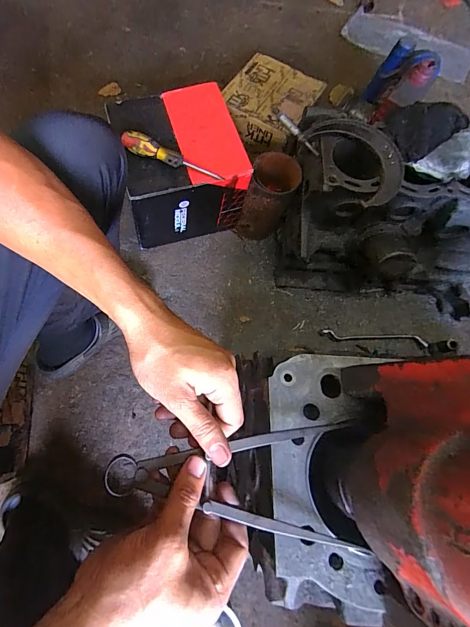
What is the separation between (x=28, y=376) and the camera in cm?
62.7

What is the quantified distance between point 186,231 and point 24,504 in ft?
1.95

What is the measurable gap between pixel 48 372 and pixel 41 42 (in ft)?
3.56

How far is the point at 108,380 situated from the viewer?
0.67 meters

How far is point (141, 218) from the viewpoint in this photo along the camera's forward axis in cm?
62.4

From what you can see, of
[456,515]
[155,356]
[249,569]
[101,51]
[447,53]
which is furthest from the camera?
[447,53]

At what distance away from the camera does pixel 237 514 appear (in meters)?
0.29

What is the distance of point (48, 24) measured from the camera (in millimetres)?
938

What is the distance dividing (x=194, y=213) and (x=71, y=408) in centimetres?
46.1

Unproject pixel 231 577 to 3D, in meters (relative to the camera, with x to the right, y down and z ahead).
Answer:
(-0.007, 0.183, 0.262)

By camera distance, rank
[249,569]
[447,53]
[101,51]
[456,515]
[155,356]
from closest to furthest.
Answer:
[456,515] < [155,356] < [249,569] < [101,51] < [447,53]

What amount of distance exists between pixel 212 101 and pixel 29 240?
527mm

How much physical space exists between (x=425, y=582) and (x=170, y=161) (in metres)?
0.58

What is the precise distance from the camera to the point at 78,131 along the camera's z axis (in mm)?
317

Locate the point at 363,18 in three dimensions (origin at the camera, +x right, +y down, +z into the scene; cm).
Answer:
(37.6, -89.5, 101.9)

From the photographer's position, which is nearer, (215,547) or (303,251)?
(215,547)

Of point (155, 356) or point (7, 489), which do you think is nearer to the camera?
point (155, 356)

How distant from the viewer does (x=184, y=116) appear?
0.63 m

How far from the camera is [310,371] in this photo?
1.147 feet

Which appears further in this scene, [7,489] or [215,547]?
[7,489]

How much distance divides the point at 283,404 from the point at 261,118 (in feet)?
1.98

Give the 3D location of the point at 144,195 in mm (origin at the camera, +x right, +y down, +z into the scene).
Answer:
(-164, -210, 560)

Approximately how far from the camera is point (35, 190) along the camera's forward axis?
0.836 ft
